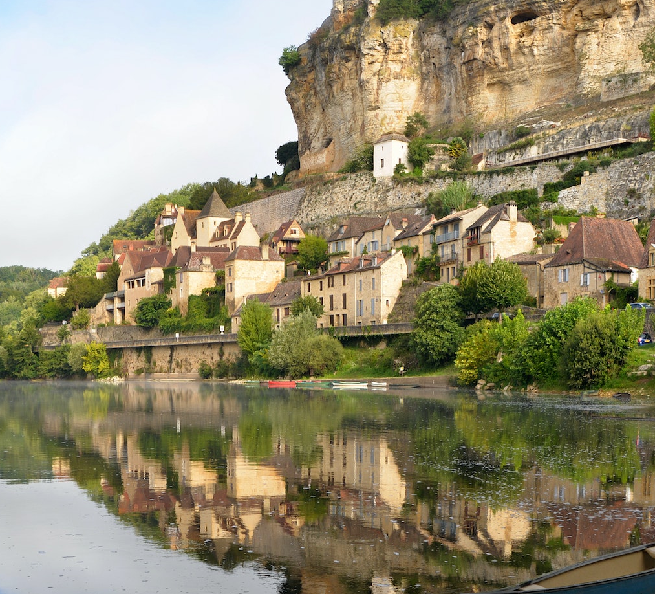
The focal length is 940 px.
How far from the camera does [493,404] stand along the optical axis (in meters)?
47.7

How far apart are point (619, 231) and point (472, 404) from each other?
908 inches

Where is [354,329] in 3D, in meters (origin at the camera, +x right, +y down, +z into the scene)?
(2.16, 2.68, 76.54)

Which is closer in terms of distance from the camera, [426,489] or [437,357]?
[426,489]

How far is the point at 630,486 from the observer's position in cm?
2191

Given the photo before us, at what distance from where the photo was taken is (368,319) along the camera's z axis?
79.0 metres

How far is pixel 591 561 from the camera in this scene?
11.7 metres

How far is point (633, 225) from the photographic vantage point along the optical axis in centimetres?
6680

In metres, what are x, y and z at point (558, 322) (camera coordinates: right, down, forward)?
(12.65, 1.48, 52.53)

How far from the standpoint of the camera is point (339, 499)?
2097cm

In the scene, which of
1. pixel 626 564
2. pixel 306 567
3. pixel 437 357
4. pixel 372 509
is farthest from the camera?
pixel 437 357

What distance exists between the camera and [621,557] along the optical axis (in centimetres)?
1243

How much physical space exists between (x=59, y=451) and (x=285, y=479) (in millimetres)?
11493

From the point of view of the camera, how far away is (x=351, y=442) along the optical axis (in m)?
31.9

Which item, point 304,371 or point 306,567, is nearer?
point 306,567

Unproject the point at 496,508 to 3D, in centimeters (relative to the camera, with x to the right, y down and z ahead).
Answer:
(351, 443, 1957)

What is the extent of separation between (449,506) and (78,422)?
2822 cm

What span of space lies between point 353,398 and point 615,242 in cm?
2218

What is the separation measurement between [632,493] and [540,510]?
3.02 metres

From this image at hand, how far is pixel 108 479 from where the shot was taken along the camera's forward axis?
24911mm

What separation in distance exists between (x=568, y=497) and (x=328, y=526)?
593 cm

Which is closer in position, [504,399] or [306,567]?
[306,567]

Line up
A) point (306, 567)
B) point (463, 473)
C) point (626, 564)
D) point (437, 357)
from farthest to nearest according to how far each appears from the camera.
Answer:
point (437, 357)
point (463, 473)
point (306, 567)
point (626, 564)
